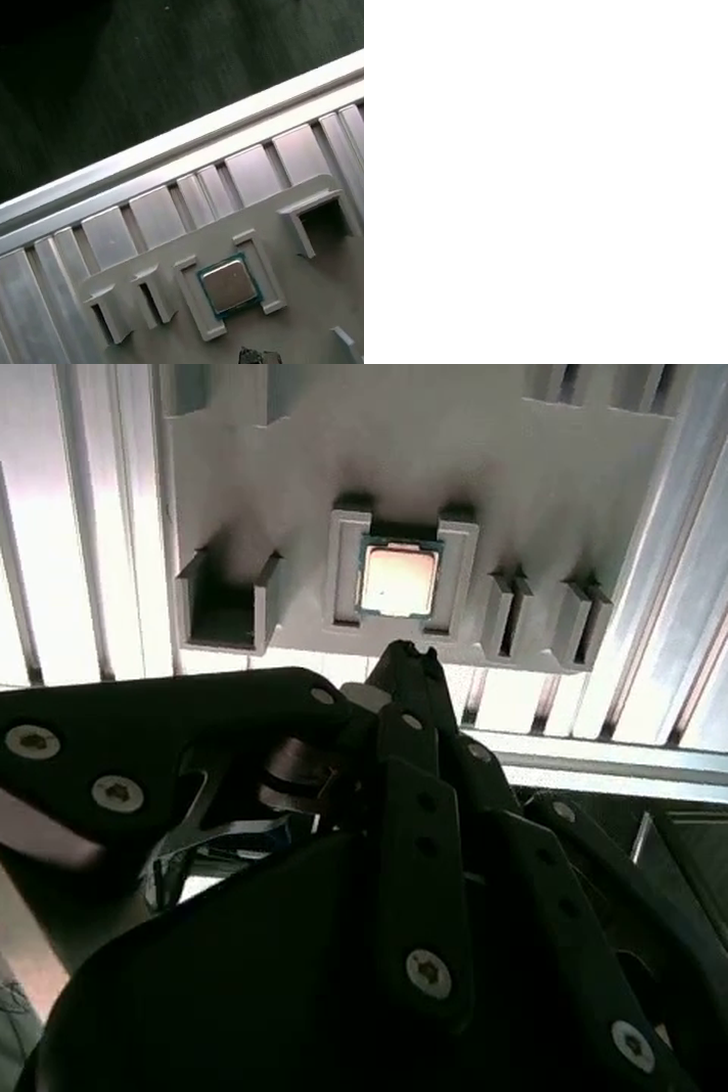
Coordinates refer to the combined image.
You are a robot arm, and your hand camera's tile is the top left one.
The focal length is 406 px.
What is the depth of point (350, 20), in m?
1.166
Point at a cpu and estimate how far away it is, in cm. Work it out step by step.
Location: (228, 286)
Opposite edges: (219, 262), (239, 307)
Apparent size = √((239 − 219)² + (307 − 262)²) = 49 px
Real size ≈ 3.4 cm
Distance from the camera = focal length × real size ÷ apparent size = 406 × 3.4 ÷ 49 = 28.2 cm
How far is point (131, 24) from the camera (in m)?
1.174
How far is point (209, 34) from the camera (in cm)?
117.3
